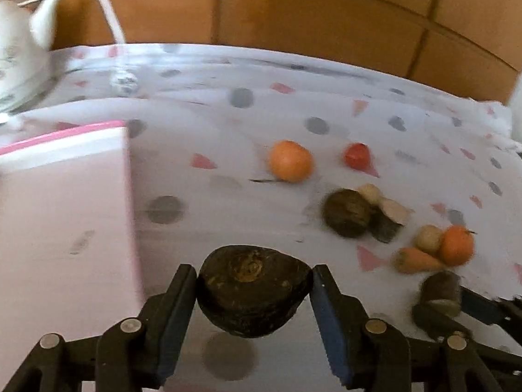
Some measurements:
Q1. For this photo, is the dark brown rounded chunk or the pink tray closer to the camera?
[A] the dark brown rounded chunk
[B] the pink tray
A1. A

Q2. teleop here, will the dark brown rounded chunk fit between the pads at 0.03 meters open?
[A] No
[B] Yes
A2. A

